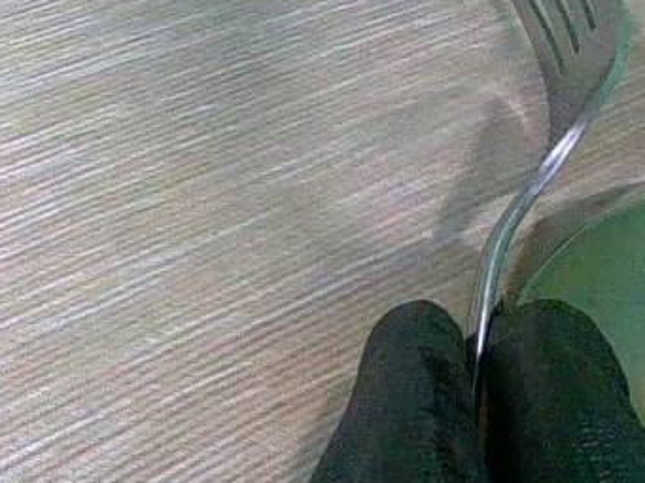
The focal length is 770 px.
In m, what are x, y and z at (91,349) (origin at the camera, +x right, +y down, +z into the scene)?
(-0.032, 0.015, 0.111)

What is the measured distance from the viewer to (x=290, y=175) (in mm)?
123

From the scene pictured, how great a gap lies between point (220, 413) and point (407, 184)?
0.046 meters

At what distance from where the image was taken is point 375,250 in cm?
11.7

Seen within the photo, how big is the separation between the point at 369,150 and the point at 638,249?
0.046m

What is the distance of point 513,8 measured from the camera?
0.140 metres

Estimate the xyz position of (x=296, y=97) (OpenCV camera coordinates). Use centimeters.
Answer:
(-0.4, -2.4, 13.0)

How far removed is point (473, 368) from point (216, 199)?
0.049 m

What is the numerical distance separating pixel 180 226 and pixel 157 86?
1.06 inches

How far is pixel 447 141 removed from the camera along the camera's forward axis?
0.414ft

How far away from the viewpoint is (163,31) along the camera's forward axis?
0.137 metres

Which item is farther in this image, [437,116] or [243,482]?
[437,116]

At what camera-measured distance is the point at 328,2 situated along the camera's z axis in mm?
140

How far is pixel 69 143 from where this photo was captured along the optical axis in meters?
0.127

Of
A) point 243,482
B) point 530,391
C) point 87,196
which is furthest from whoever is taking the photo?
point 87,196

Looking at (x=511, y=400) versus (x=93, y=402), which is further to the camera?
(x=93, y=402)

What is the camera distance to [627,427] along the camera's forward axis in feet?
0.225

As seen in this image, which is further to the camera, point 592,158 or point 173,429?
point 592,158

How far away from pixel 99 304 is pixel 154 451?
2.3cm

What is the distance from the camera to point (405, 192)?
0.122 metres

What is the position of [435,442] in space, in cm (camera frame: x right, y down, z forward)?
(1.0, 1.8, 6.7)

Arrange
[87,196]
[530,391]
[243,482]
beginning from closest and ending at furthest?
[530,391], [243,482], [87,196]

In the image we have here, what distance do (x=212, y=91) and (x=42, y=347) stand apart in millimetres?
49
